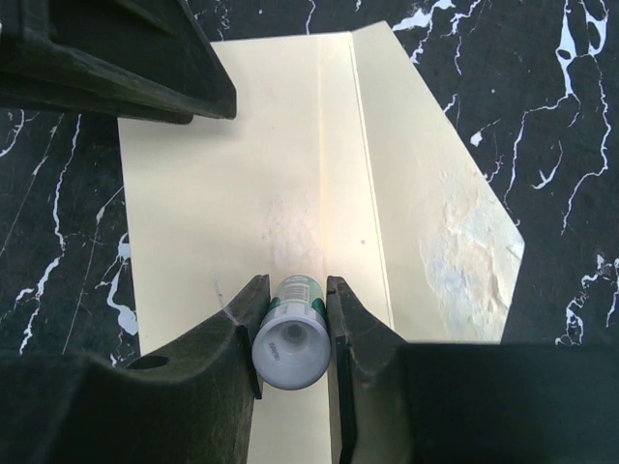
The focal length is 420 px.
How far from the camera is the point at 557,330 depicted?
0.193 m

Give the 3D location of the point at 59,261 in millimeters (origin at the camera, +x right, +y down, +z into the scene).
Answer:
(-107, 13, 180)

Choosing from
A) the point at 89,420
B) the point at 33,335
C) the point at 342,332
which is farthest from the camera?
the point at 33,335

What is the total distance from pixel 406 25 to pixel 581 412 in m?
0.208

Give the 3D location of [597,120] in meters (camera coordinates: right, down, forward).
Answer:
(0.144, -0.056, 0.205)

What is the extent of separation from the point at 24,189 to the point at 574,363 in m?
0.209

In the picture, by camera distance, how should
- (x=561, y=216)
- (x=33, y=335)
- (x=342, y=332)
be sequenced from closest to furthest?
(x=342, y=332) < (x=33, y=335) < (x=561, y=216)

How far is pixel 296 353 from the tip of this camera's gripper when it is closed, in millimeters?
44

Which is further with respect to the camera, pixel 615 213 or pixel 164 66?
pixel 615 213

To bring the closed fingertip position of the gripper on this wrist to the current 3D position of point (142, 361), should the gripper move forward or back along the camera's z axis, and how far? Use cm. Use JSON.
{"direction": "back", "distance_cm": 7.1}

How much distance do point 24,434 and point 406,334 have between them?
0.169 m

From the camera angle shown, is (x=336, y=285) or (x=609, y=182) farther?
(x=609, y=182)

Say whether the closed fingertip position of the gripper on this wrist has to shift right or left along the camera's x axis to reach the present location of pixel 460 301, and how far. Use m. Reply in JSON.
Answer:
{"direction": "right", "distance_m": 0.072}

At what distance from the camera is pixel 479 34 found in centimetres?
20.5

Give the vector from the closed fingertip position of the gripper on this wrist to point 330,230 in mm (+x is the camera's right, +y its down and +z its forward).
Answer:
(14, -20, 40)

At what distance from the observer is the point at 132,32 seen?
131 millimetres

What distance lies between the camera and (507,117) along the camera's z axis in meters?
0.201

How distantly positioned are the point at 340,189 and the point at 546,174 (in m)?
0.102

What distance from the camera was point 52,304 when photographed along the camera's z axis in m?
0.178

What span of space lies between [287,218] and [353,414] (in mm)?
133

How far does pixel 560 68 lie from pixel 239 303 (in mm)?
199

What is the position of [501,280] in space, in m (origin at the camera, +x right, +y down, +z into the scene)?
(0.088, 0.022, 0.189)

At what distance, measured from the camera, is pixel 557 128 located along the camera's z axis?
20.3 cm

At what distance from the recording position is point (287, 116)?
0.193 meters

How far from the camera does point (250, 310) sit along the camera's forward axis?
4.30 inches

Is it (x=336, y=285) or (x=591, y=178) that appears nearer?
(x=336, y=285)

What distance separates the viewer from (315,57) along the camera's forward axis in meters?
0.197
